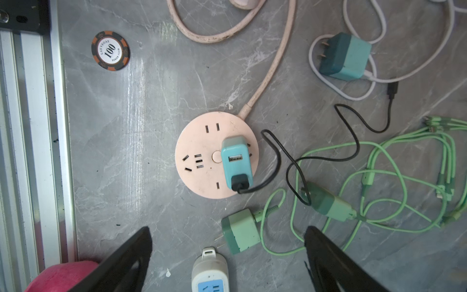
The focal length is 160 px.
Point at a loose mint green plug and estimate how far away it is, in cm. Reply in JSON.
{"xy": [241, 233], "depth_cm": 21.8}
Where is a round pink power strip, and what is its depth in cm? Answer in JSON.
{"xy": [202, 157], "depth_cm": 19.3}
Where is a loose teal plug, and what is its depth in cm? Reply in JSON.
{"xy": [345, 58], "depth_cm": 19.4}
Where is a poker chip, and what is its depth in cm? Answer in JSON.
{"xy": [110, 50], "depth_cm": 18.8}
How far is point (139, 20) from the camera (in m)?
0.188
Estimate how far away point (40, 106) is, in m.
0.193
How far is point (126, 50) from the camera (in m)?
0.190
